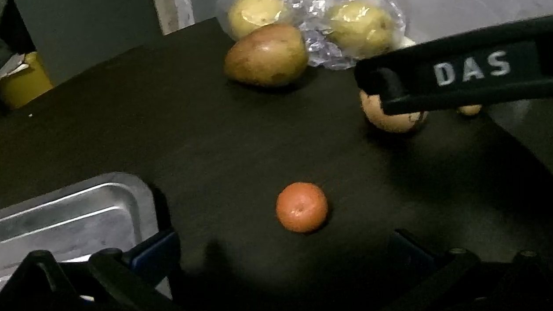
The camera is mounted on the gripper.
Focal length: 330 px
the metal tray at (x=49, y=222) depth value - 19.3 cm
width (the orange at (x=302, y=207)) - 3.1 cm
